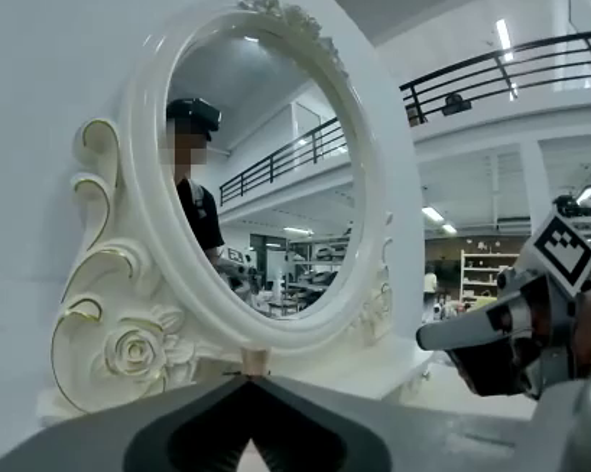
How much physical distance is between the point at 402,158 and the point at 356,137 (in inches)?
15.59

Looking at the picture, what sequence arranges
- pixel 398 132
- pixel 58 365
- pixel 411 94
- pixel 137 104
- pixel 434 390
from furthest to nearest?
pixel 411 94, pixel 398 132, pixel 434 390, pixel 137 104, pixel 58 365

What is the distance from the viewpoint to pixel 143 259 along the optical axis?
6.73 inches

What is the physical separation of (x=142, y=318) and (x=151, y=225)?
3.57 inches

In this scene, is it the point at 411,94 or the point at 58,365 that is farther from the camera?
the point at 411,94

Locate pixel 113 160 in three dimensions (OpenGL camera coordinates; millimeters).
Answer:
(-165, 78, -158)

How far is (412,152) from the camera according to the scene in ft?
3.34

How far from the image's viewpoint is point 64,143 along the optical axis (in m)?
0.14

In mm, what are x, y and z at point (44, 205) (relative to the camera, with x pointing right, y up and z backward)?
(-238, 42, -127)

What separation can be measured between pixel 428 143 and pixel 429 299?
3631 millimetres

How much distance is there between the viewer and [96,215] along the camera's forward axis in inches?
5.80

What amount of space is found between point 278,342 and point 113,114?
0.36 metres

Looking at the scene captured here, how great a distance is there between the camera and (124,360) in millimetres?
135

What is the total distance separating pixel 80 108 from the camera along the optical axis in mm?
156

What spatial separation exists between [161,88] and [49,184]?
0.16 metres

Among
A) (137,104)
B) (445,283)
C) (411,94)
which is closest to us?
(137,104)

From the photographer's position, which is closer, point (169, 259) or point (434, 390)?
point (169, 259)

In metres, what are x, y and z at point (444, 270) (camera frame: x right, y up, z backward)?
(3.400, -0.682, -4.664)

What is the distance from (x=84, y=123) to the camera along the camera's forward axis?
13.8 cm

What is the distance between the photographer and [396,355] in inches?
17.15

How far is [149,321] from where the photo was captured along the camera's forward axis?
0.17m

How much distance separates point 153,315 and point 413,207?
97.2cm
